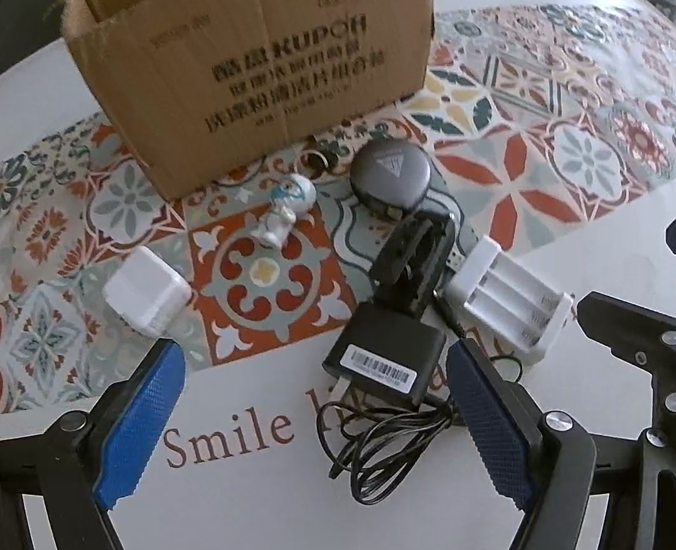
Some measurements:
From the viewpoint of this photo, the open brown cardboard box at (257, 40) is 18.6 centimetres away.
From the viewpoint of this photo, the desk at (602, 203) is 25.1 centimetres away.
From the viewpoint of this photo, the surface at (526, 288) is 22.3 centimetres away.
